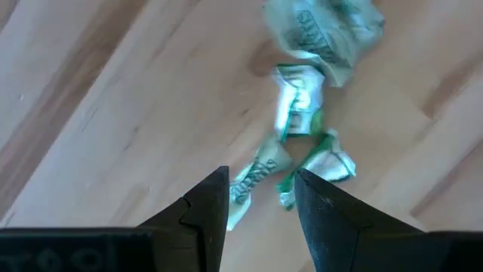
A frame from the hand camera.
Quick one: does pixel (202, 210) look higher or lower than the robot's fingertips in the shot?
Lower

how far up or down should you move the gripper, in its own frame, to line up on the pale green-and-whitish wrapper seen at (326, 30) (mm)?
65 up

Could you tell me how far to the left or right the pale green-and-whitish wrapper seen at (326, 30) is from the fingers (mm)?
34 to the right

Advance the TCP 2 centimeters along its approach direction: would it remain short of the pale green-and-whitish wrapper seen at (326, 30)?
Yes

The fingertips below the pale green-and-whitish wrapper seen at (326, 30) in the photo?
Yes

